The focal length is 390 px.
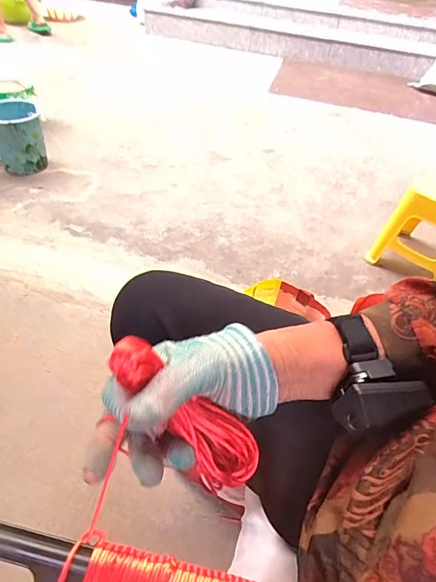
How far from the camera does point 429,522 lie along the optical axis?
0.619 ft

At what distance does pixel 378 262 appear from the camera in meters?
1.330

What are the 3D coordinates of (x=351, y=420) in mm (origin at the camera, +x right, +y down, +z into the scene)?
(93, 91, 273)

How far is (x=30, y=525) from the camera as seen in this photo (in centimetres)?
68.6

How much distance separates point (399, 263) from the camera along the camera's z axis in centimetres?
130.2

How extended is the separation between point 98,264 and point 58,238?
21.4 centimetres

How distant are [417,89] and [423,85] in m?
0.038

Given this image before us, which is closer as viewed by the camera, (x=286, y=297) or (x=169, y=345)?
(x=169, y=345)

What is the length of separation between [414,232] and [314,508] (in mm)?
1346

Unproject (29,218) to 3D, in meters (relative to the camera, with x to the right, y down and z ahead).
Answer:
(-0.667, -0.254, 1.382)

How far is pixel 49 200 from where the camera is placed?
1.473 meters

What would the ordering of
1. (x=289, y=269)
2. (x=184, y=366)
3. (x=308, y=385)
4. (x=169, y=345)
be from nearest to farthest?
(x=184, y=366) → (x=169, y=345) → (x=308, y=385) → (x=289, y=269)

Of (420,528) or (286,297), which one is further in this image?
(286,297)

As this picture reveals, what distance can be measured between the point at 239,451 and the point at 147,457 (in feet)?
0.209

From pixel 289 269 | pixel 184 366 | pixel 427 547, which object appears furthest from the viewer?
pixel 289 269

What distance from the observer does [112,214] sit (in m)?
1.447

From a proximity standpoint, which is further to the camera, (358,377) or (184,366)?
(358,377)

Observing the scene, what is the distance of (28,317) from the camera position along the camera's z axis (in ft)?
3.351

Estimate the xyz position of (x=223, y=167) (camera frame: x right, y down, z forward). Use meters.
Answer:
(0.025, -0.546, 1.754)

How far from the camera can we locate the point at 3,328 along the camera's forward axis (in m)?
0.992

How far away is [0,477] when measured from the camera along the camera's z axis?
0.735 m

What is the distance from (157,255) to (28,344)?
507mm
